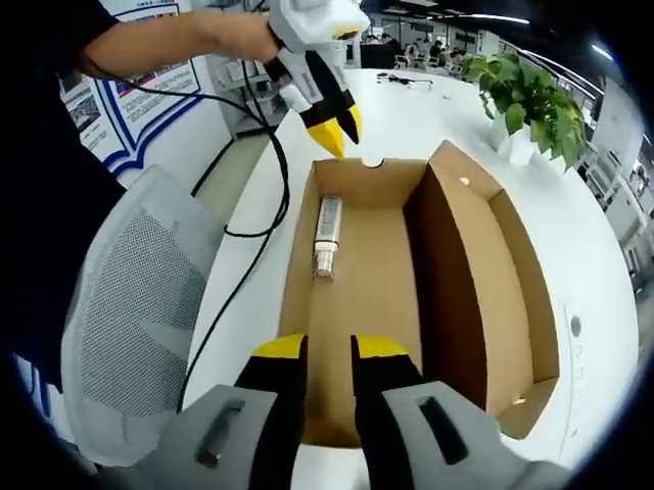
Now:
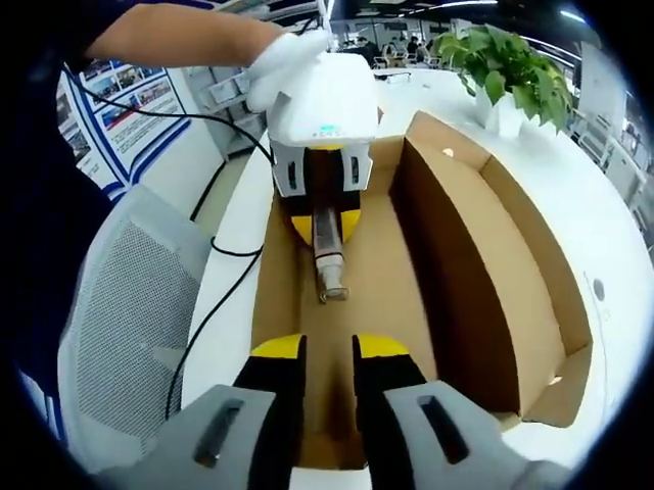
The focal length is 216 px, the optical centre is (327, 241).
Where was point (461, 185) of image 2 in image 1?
[469, 213]
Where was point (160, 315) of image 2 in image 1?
[167, 296]
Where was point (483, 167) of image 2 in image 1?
[493, 198]
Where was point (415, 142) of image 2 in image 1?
[436, 168]
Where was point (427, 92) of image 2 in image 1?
[446, 104]
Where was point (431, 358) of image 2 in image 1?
[420, 362]
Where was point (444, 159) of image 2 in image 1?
[458, 186]
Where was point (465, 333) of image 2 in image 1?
[452, 344]
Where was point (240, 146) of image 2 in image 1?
[250, 127]
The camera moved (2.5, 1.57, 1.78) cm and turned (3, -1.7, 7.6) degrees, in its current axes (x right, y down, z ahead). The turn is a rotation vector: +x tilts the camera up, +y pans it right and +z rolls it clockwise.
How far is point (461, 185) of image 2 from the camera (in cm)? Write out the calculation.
In image 1: (469, 213)
Lens distortion: too large to triangulate
Depth by eye ≈ 18.5 cm
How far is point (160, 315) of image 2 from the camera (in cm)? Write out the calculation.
In image 1: (167, 296)
Lens distortion: too large to triangulate
Depth by eye ≈ 21.8 cm
